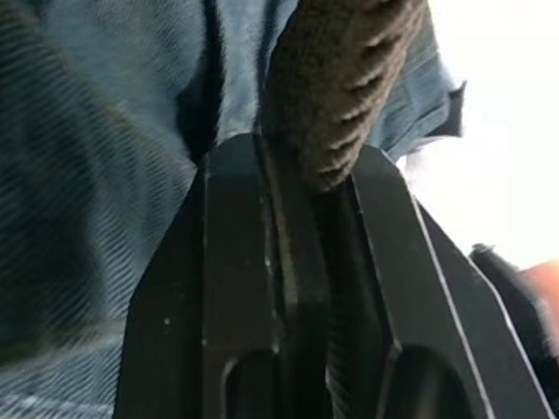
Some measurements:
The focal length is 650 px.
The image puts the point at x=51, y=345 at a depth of 9 cm.
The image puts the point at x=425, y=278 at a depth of 7 cm.
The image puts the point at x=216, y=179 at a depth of 7 cm.
